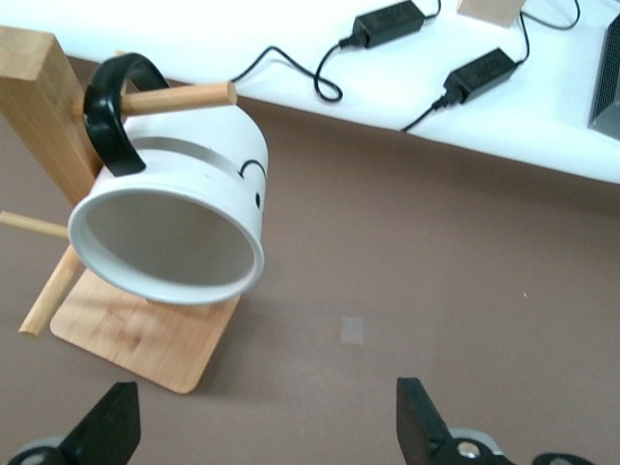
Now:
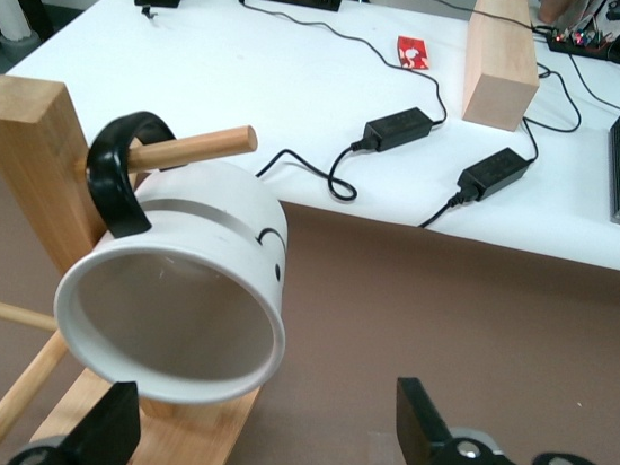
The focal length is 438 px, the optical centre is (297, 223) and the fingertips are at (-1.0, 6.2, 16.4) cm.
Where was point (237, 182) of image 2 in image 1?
[220, 116]
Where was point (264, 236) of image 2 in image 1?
[245, 169]
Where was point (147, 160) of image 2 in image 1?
[137, 108]
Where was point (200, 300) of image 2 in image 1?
[190, 225]
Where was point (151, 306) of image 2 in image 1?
[149, 226]
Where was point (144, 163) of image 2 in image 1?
[136, 110]
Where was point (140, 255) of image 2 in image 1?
[138, 194]
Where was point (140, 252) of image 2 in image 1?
[138, 192]
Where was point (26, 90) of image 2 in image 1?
[19, 43]
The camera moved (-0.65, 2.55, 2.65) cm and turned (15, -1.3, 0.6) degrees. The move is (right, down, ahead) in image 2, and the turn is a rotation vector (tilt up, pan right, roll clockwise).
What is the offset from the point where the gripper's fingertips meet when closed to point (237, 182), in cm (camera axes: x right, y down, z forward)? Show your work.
In image 1: (220, 116)
Lens distortion: small
Corrected for the turn = (220, 116) rotated by (-15, 1.3, -0.6) degrees = (232, 234)
Parallax in y = 234 - 182 = 52 px
Pixels from centre = 234 - 223 = 11 px
Depth = (focal length * move down - pixels from centre * move ahead) / parallax = (438 * 2.55 - 11 * 2.65) / 52 = (1116.9 - 29.15) / 52 = 1087.75 / 52 = 20.9 cm
Right of the camera = (x - centre x) * depth / focal length = (237 - 297) * 20.9 / 438 = -2.9 cm
Down from the camera = (y - centre y) * depth / focal length = (182 - 223) * 20.9 / 438 = -2.0 cm
From the fingertips = (right, down, depth) - fingertips = (-2.9, -2.0, 20.9) - (-1.0, 6.2, 16.4) = (-1.9, -8.2, 4.5) cm
Is that point where the fingertips would close? no
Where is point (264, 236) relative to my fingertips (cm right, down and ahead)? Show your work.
In image 1: (245, 169)
Lens distortion: small
Corrected for the turn = (245, 169) rotated by (-15, 1.3, -0.6) degrees = (255, 285)
Parallax in y = 285 - 236 = 49 px
Pixels from centre = 285 - 223 = 62 px
Depth = (focal length * move down - pixels from centre * move ahead) / parallax = (438 * 2.55 - 62 * 2.65) / 49 = (1116.9 - 164.3) / 49 = 952.6 / 49 = 19.4 cm
Right of the camera = (x - centre x) * depth / focal length = (264 - 297) * 19.4 / 438 = -1.5 cm
Down from the camera = (y - centre y) * depth / focal length = (236 - 223) * 19.4 / 438 = 0.6 cm
From the fingertips = (right, down, depth) - fingertips = (-1.5, 0.6, 19.4) - (-1.0, 6.2, 16.4) = (-0.5, -5.6, 3.0) cm
Is that point where the fingertips would close? no
